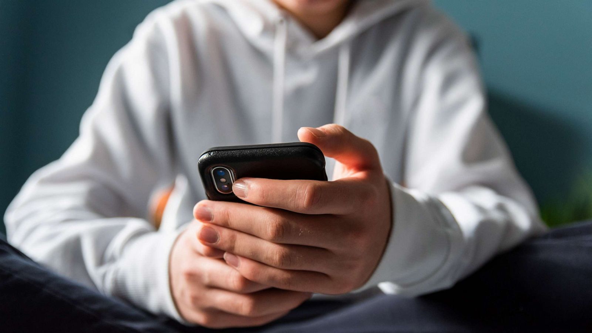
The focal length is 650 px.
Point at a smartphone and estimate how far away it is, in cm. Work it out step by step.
Position in the image: (258, 166)
Edges: (200, 173), (324, 157)
Size in the image = √((324 - 200)² + (173 - 157)²) = 125 px
Physical size ≈ 7.3 cm
Depth = focal length × physical size / size in the image = 650 × 7.3 / 125 = 38.0 cm
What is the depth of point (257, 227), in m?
0.40
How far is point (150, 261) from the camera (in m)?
0.50
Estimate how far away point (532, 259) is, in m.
0.49
